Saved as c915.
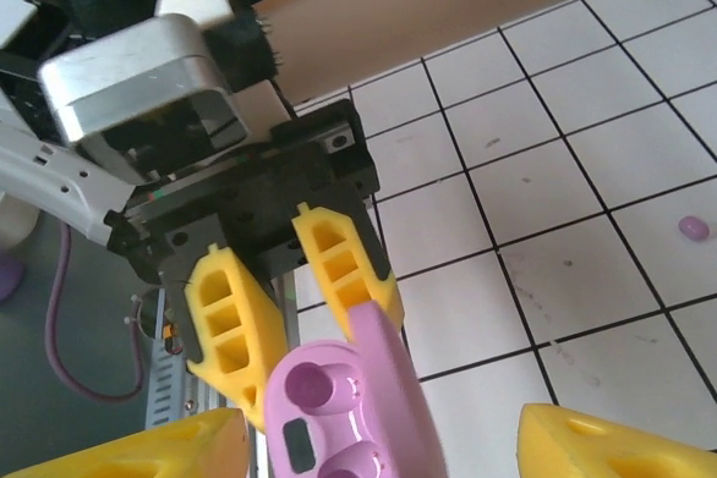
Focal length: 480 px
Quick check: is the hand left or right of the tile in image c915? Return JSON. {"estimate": "left"}
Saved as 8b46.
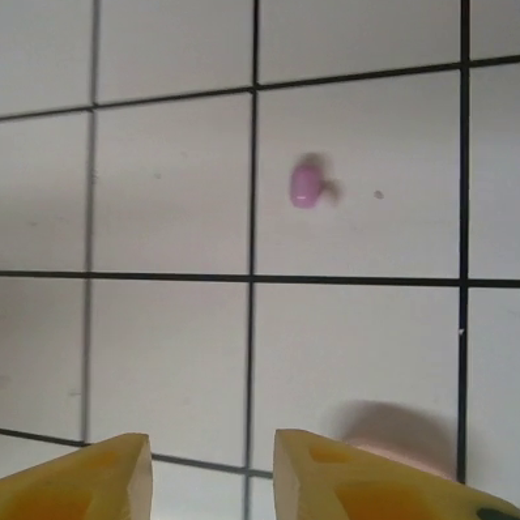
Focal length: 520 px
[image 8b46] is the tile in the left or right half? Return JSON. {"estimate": "left"}
